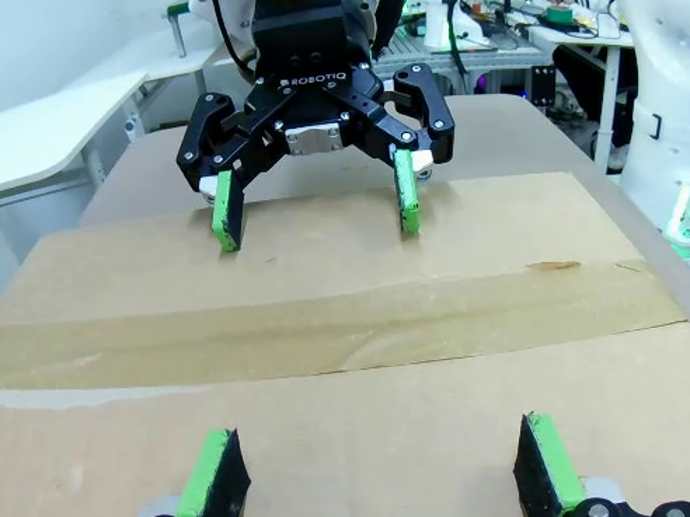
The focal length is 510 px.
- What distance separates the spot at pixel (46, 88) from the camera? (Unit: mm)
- 1863 millimetres
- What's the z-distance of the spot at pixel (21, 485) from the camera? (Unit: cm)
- 14 centimetres
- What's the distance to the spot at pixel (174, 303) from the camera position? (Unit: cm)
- 22 centimetres
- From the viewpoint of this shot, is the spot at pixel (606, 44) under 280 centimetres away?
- yes
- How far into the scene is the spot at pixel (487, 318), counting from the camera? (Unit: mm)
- 197 millimetres
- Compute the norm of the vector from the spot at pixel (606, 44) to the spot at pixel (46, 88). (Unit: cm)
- 217 centimetres
